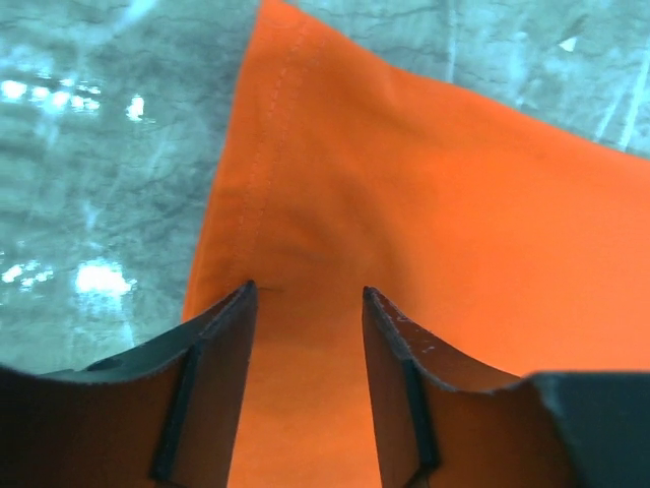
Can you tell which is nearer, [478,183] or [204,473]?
[204,473]

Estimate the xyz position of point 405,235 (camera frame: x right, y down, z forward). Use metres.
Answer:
(0.034, -0.005, 0.165)

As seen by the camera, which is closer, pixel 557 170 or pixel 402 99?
pixel 402 99

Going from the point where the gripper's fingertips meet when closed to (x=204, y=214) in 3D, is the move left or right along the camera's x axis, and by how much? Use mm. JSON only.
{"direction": "left", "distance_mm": 36}

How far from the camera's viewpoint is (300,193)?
0.144 m

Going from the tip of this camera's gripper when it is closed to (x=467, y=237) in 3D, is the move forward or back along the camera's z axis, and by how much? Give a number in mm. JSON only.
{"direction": "forward", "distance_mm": 25}

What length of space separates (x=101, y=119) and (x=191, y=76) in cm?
3.0

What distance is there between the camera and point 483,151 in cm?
16.3

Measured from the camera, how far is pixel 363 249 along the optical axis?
161 millimetres

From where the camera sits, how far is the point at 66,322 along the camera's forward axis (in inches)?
5.38

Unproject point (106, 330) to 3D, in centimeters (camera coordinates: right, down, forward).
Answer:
(-7.8, 3.0, 14.2)

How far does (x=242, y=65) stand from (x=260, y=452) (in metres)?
0.160

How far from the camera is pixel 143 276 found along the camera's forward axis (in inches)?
5.49

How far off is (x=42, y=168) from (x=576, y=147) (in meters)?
0.206

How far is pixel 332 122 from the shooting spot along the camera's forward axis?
140mm

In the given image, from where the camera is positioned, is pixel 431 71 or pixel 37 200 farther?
pixel 431 71

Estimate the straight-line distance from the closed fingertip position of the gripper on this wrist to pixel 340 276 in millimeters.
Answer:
19

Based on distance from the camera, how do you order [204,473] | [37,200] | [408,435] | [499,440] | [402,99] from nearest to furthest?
[499,440] → [408,435] → [204,473] → [37,200] → [402,99]

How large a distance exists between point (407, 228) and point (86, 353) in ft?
0.429

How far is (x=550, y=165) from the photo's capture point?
173 millimetres

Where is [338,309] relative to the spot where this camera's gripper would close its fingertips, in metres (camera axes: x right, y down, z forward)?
(0.012, 0.009, 0.018)

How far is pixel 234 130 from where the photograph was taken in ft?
0.434

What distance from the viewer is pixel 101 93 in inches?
4.66

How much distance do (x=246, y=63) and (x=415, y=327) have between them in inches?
3.79

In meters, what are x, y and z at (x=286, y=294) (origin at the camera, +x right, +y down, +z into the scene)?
(-0.015, 0.019, 0.158)

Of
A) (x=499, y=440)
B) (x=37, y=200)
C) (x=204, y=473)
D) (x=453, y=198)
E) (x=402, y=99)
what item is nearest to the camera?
(x=499, y=440)
